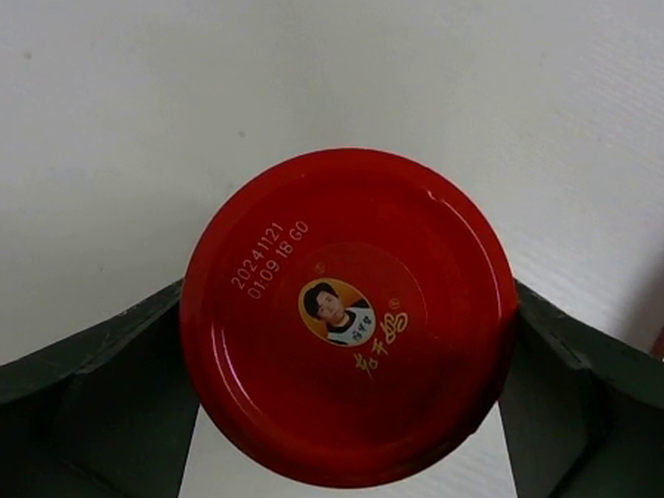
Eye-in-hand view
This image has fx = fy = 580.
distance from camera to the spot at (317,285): 11.6 centimeters
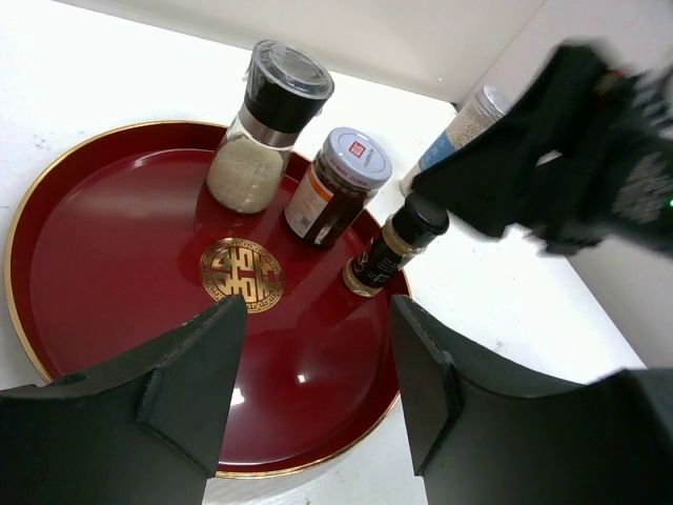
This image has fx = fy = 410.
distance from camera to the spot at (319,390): 30.3 centimeters
